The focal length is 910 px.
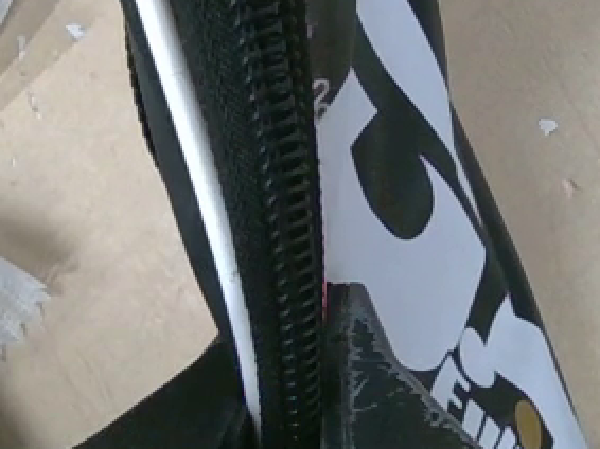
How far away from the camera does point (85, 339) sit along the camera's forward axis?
342mm

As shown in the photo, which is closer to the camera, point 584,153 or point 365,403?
point 365,403

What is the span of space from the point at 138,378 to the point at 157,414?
25.1 cm

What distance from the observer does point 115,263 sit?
1.092 ft

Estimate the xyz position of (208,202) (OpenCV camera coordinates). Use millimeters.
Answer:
(-8, -2, 87)

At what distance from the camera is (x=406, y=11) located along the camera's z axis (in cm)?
18.5

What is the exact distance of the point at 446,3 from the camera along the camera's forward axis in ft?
0.934

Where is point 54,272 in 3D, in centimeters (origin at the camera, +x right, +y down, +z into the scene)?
(-8.8, 1.7, 34.0)

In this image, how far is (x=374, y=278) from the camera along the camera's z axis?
0.533 ft

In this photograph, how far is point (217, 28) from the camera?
0.077m

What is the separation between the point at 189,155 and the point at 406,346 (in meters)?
0.094

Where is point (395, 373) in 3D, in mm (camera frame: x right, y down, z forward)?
(12, 18, 112)

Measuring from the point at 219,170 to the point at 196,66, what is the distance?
0.41 inches

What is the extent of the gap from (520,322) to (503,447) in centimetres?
3.5

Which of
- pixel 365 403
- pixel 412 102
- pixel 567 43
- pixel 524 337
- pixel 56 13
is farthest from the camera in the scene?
pixel 56 13

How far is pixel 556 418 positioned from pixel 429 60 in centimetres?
8.7

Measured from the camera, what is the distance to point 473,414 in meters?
0.183

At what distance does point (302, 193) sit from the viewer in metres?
0.089

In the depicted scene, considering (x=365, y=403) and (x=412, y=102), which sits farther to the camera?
(x=412, y=102)

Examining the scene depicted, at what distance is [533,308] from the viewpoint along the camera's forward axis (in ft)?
0.737

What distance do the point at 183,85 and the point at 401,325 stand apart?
0.098m

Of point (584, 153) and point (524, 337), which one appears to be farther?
point (584, 153)

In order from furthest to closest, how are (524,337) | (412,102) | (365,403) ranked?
(524,337) → (412,102) → (365,403)
